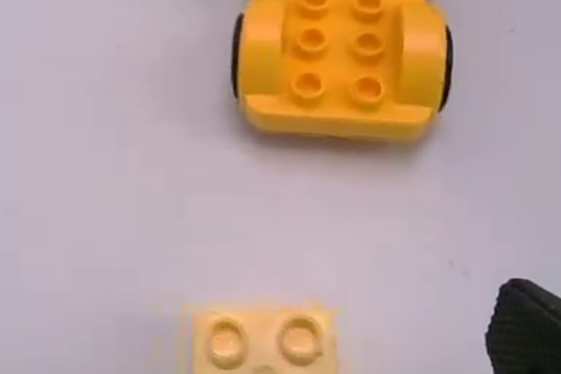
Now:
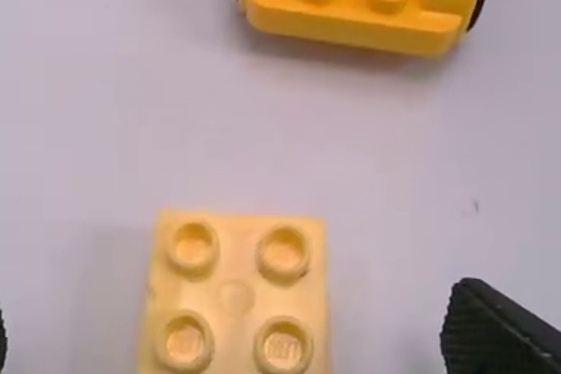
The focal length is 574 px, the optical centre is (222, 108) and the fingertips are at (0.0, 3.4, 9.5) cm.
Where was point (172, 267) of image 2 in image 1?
[210, 361]
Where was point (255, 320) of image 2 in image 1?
out of view
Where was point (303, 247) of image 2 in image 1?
[316, 332]
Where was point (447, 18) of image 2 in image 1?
[420, 110]
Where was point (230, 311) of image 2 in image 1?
out of view
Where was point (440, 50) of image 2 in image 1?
[417, 134]
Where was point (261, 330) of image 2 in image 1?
out of view
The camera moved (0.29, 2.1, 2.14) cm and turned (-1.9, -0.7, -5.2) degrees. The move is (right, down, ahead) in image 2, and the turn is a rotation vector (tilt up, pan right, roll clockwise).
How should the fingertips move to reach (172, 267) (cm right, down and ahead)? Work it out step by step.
Match in image 1: (210, 361)
Lens distortion: small
Corrected for the turn = (210, 361) rotated by (1.9, 0.7, 5.2) degrees = (195, 337)
Shift in y = 337 - 267 = 70 px
Pixels from centre = 337 - 108 = 229 px
Depth = (focal length × move down - pixels from centre × move ahead) / shift = (574 × 2.1 - 229 × 2.14) / 70 = (1205.4 - 490.06) / 70 = 715.34 / 70 = 10.2 cm
Right of the camera = (x - centre x) × depth / focal length = (172 - 222) × 10.2 / 574 = -0.9 cm
Down from the camera = (y - centre y) × depth / focal length = (267 - 108) × 10.2 / 574 = 2.8 cm
Offset = (right, down, depth) - fingertips = (-0.9, 2.8, 10.2) - (0.0, 3.4, 9.5) = (-0.9, -0.6, 0.7) cm
Would closing now pinch that exact spot? maybe
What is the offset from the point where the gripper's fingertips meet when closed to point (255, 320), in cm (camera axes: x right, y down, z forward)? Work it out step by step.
Match in image 1: out of view, so can't triangulate
Depth by eye ≈ 9.7 cm
Right of the camera = (x - centre x) × depth / focal length = (255 - 222) × 9.7 / 574 = 0.6 cm
Down from the camera = (y - centre y) × depth / focal length = (320 - 108) × 9.7 / 574 = 3.6 cm
Offset = (right, down, depth) - fingertips = (0.6, 3.6, 9.7) - (0.0, 3.4, 9.5) = (0.6, 0.2, 0.2) cm
Would closing now pinch that exact spot? yes
